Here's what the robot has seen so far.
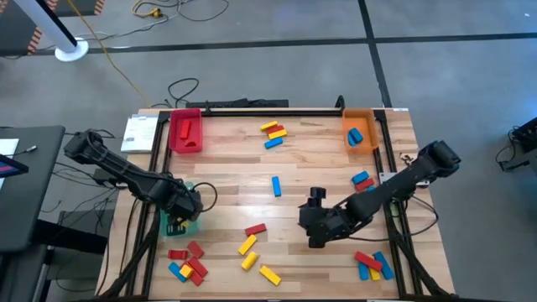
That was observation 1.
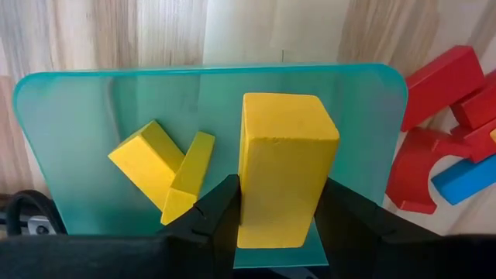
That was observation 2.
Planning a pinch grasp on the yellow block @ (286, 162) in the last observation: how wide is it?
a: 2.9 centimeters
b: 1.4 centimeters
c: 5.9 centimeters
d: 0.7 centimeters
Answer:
a
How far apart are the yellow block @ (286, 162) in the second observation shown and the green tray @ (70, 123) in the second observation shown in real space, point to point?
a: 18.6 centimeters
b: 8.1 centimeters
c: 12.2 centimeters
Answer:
a
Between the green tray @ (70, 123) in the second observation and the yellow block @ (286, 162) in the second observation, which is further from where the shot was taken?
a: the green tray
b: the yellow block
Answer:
a
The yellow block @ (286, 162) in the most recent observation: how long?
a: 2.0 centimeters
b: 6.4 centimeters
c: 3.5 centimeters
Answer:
b
